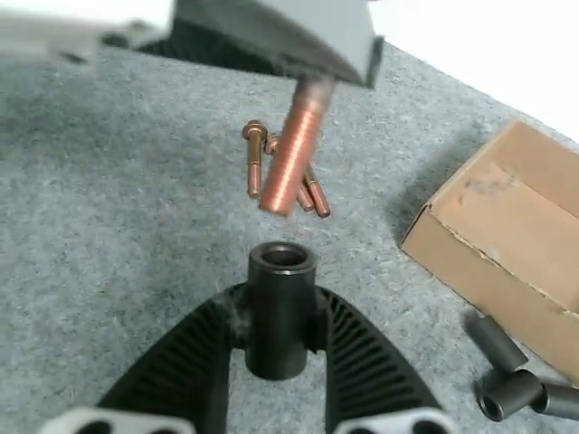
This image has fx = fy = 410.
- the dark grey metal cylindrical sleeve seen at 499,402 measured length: 4 cm
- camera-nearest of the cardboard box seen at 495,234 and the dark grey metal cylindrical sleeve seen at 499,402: the dark grey metal cylindrical sleeve
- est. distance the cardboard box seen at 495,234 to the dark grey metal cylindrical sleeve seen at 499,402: 14 cm
